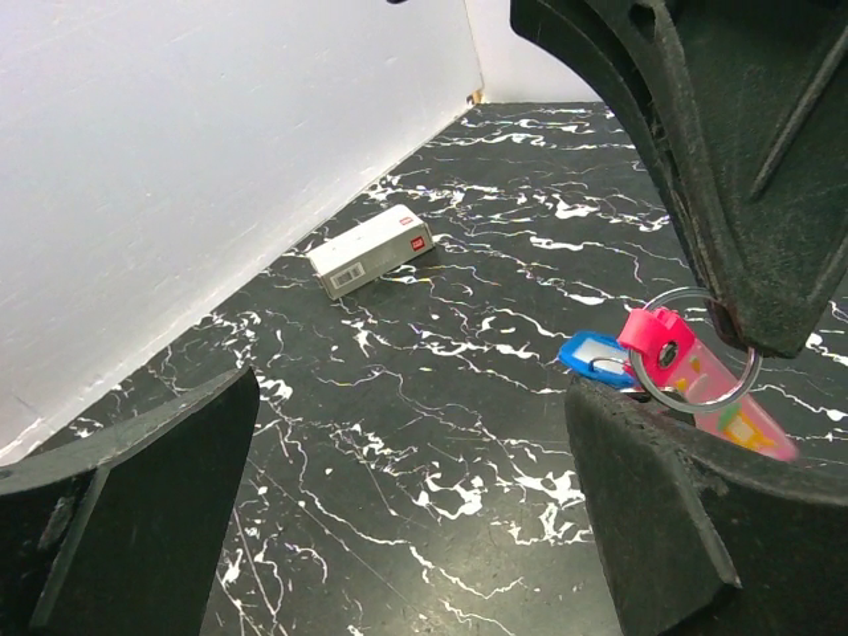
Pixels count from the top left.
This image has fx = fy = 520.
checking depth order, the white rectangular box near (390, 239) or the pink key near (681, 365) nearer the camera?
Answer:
It's the pink key.
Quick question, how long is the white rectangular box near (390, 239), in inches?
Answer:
Looks like 4.3 in.
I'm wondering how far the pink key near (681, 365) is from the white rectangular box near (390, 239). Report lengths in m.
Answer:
0.384 m or so.
